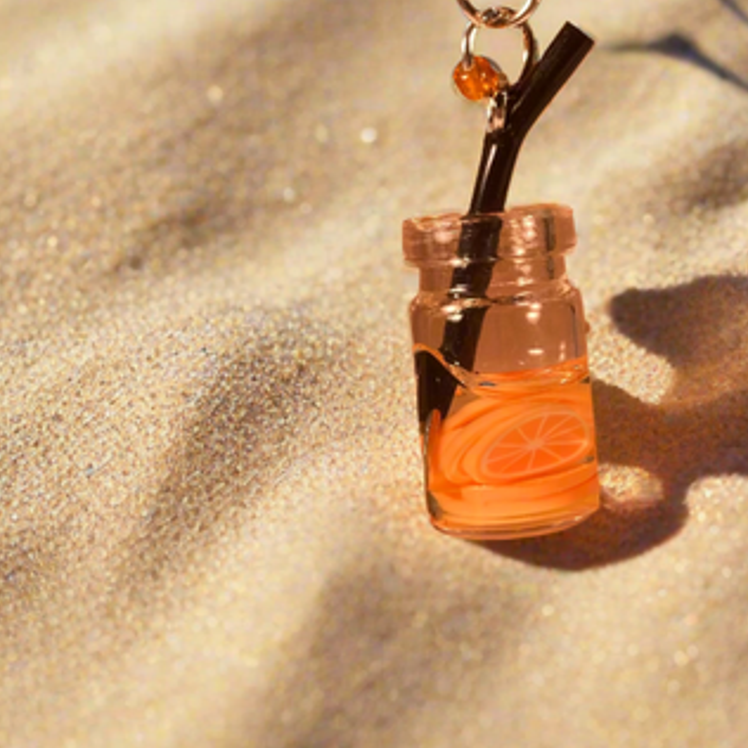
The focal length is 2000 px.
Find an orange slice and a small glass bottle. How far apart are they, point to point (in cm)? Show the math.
Orange slice: pixel (536, 446), depth ≈ 11.7 cm
Small glass bottle: pixel (503, 372), depth ≈ 12.0 cm
Gap across the image ≈ 0.5 cm
Depth gap = 12.0 − 11.7 = 0.3 cm
Distance = √(gap across the image² + depth gap²) = √(0.5² + 0.3²) = 0.6 cm
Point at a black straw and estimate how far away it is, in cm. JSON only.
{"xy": [488, 214], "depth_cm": 12.1}
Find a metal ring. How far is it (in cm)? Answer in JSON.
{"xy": [500, 10], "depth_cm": 13.0}
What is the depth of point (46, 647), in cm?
11.9
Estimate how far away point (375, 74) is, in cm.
15.3
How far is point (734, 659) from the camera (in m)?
0.11
